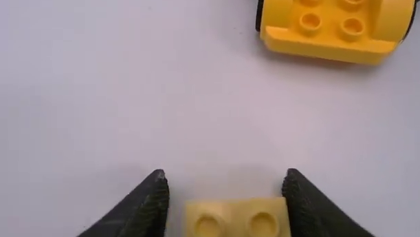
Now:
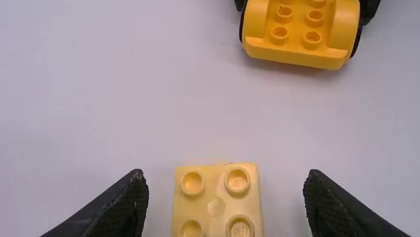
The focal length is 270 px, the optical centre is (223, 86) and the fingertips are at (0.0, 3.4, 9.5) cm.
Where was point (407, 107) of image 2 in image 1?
out of view
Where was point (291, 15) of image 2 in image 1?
out of view
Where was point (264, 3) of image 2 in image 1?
out of view
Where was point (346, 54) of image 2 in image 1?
[394, 46]
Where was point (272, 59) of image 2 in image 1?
[299, 53]
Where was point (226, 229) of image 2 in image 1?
out of view
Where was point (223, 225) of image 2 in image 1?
out of view
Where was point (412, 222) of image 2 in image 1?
out of view
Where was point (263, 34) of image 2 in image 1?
[289, 23]
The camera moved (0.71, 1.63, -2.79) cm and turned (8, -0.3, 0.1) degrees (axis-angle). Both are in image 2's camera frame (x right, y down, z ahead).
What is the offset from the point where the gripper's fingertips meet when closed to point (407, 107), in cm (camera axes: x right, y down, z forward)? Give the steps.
In image 1: out of view, so can't triangulate
Estimated depth ≈ 13.2 cm
Right of the camera ≈ 9.2 cm
Down from the camera ≈ 1.0 cm
From the fingertips = (right, down, depth) − fingertips = (9.2, 1.0, 13.2) − (0.0, 3.4, 9.5) = (9.2, -2.4, 3.7) cm
Between the fingers? no
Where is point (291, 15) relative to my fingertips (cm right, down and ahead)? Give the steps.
In image 1: out of view, so can't triangulate
Estimated depth ≈ 13.9 cm
Right of the camera = (x − centre x) × depth ÷ focal length = (291 − 223) × 13.9 ÷ 270 = 3.5 cm
Down from the camera = (y − centre y) × depth ÷ focal length = (15 − 86) × 13.9 ÷ 270 = -3.7 cm
From the fingertips = (right, down, depth) − fingertips = (3.5, -3.7, 13.9) − (0.0, 3.4, 9.5) = (3.5, -7.1, 4.4) cm
Between the fingers? no
